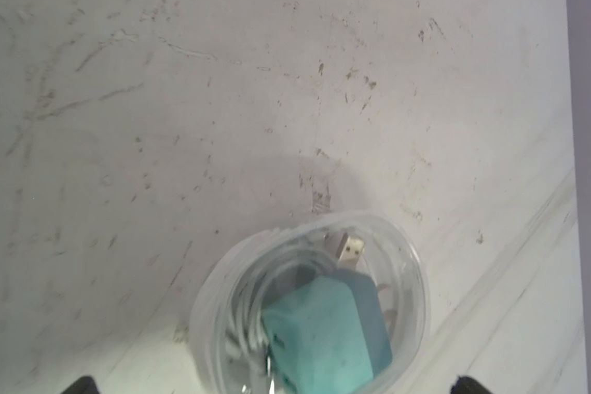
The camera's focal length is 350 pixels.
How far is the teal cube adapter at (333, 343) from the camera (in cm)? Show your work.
Physical size ≈ 4.6 cm
Endpoints: (299, 286), (360, 388)
Apparent size = √((360 - 299)² + (388 - 286)²) = 119 px
Distance from the camera = focal length × physical size / apparent size = 350 × 4.6 / 119 = 13.5 cm
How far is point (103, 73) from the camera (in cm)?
13.1
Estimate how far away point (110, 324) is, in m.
0.129
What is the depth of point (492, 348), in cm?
26.9
